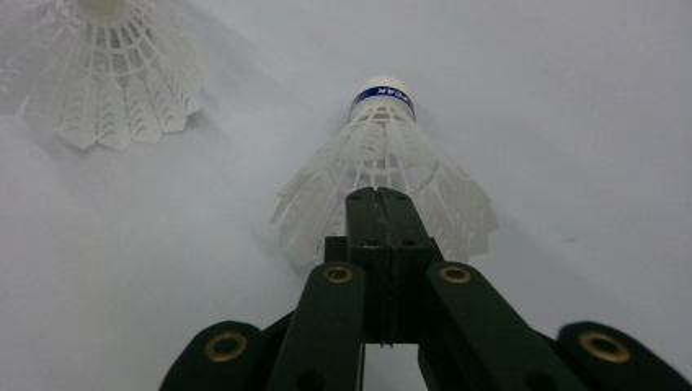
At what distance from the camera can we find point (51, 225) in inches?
4.89

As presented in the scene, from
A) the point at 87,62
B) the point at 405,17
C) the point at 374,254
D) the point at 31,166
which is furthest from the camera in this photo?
the point at 405,17

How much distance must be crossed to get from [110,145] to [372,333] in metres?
0.13

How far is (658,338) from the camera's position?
0.13 metres

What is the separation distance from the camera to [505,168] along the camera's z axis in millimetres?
157

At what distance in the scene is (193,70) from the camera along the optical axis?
0.16 metres

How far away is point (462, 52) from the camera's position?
7.25 inches

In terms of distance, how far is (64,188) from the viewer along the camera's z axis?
0.428 ft

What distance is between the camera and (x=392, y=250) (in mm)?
77

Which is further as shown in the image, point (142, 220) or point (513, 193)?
point (513, 193)

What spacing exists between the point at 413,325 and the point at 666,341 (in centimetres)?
12.1

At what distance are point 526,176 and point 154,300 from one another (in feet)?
0.51

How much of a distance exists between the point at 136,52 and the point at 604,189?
0.723 ft

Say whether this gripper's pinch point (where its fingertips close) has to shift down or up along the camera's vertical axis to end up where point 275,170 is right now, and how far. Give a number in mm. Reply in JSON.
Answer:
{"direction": "up", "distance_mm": 19}

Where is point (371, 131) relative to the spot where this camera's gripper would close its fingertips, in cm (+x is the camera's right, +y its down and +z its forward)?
(0.0, -3.1, 1.0)

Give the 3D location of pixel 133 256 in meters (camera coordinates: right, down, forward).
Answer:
(-0.074, 0.021, 0.123)

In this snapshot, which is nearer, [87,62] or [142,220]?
[142,220]

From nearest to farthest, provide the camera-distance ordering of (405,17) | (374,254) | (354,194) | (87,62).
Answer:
(374,254) < (354,194) < (87,62) < (405,17)

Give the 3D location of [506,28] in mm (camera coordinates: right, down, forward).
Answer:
(91, -94, 197)

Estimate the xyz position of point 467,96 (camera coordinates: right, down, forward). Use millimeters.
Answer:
(60, -48, 172)

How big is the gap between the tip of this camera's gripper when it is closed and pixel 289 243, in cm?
3.2

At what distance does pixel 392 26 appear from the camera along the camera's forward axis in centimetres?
18.6

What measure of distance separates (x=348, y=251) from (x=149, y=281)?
80 mm

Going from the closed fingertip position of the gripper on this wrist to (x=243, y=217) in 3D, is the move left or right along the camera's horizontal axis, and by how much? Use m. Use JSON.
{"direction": "left", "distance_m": 0.047}

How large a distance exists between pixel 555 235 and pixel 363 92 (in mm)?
99

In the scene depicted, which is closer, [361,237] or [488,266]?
[361,237]

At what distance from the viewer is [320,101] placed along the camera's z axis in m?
0.16
